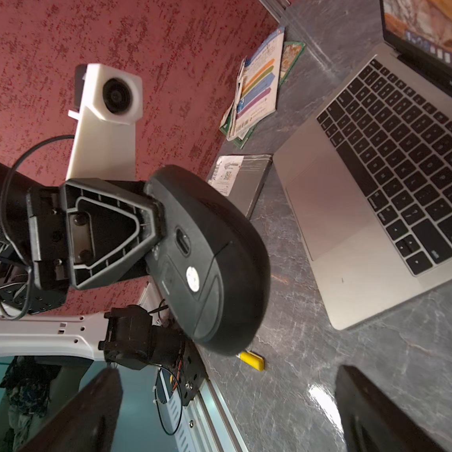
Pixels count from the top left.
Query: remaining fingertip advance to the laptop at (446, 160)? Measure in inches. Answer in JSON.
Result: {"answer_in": 7.7}
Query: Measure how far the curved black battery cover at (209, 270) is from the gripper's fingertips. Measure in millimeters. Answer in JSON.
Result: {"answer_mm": 38}
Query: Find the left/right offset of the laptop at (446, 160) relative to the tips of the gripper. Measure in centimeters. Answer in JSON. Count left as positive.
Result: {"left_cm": -21.1}
